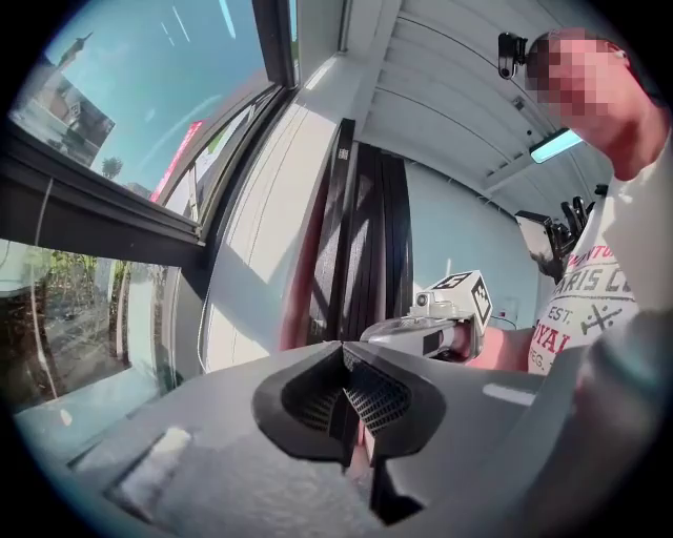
Question: Is point (236, 302) nearer the camera than point (370, 163) is?
Answer: yes

Question: depth from camera for point (466, 176)
[m]
Answer: 1.651m

Question: At what distance from the camera does point (364, 373) appear, in m?
Answer: 0.080m

Question: Which one is more in the foreground, point (220, 265) or point (454, 272)?
Answer: point (220, 265)

Question: the depth at point (345, 187), in m?
Answer: 0.540m

